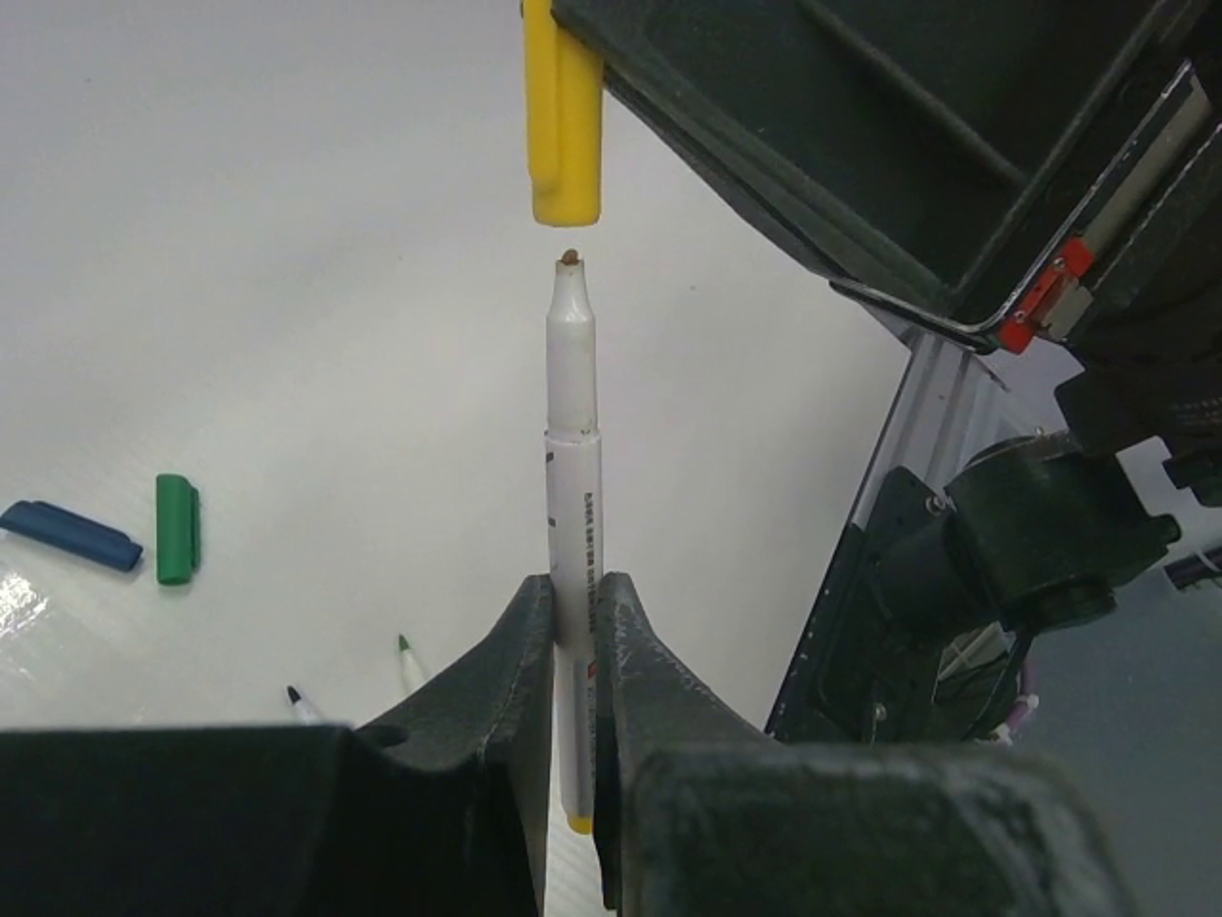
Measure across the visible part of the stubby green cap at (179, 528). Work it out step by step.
Actual size ≈ 4.2 cm
Edge pixels: (179, 476), (179, 585)
Size in the image = 585 − 476 = 109 px
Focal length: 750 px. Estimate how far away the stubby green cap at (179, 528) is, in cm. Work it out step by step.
Distance = focal length × actual size / size in the image = 750 × 4.2 / 109 = 28.9 cm
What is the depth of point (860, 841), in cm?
3.2
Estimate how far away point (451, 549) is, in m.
0.332
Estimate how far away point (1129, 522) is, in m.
0.327
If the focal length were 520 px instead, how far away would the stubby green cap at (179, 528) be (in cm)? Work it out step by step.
Distance = focal length × actual size / size in the image = 520 × 4.2 / 109 = 20.0 cm
